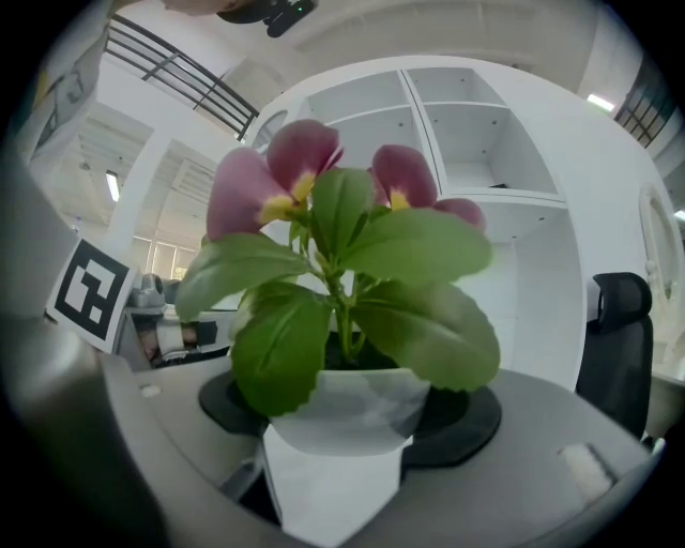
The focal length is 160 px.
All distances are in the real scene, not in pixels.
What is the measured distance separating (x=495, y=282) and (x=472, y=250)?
52.2cm

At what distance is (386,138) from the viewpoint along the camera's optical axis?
0.42 meters

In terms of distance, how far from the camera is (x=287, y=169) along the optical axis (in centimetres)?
7.0

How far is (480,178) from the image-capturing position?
0.42 meters

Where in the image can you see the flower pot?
[339, 428]

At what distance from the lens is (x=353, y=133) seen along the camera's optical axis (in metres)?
0.41

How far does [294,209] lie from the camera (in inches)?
3.22

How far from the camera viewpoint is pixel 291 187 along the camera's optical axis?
0.08 metres

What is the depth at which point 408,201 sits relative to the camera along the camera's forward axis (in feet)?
0.26

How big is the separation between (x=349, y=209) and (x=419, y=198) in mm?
40

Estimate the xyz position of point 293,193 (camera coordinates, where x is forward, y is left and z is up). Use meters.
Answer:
(0.078, 0.027, 0.041)

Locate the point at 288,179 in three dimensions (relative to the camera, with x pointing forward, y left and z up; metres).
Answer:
(0.073, 0.029, 0.047)

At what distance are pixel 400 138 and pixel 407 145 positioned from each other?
0.111ft

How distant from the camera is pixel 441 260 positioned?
0.183 ft
